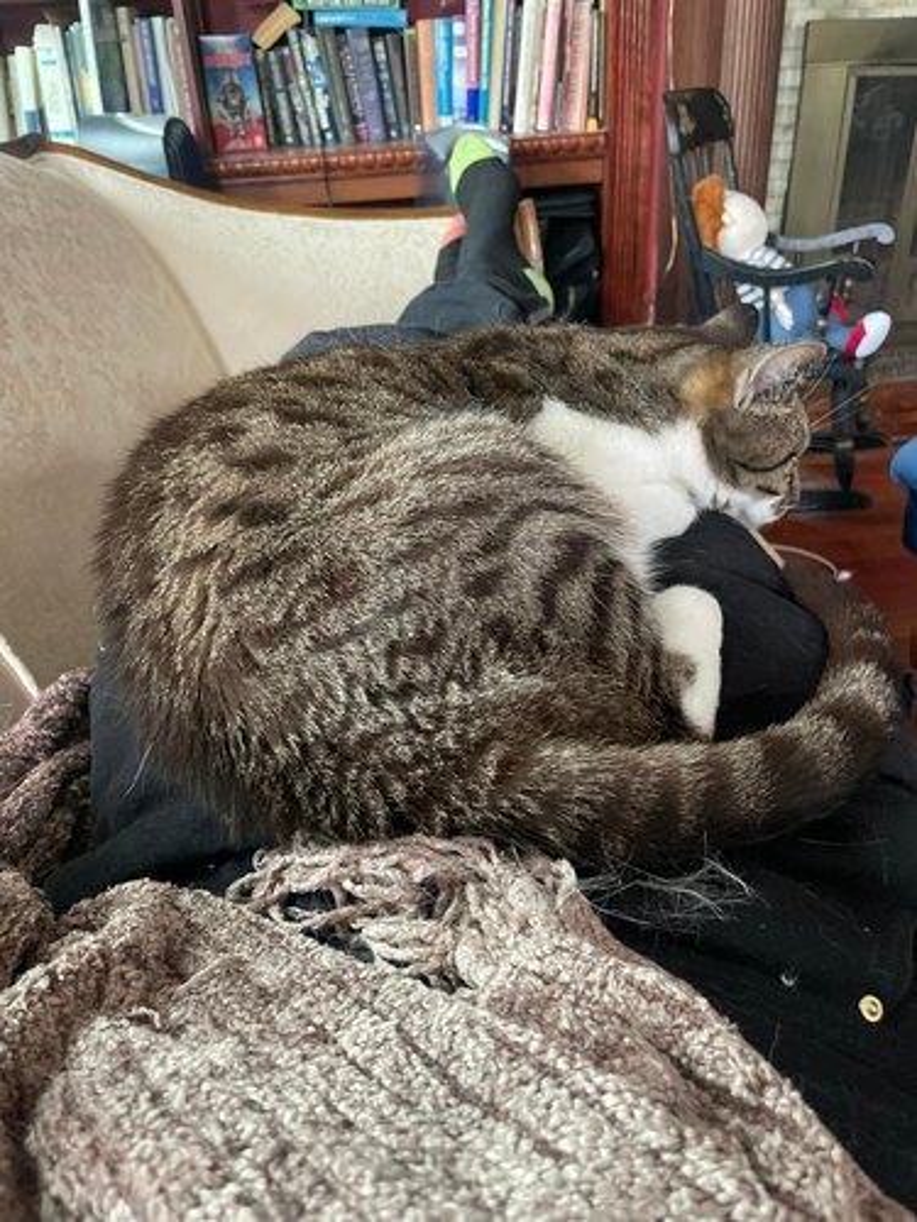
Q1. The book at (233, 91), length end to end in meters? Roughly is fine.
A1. Probably 0.2 m.

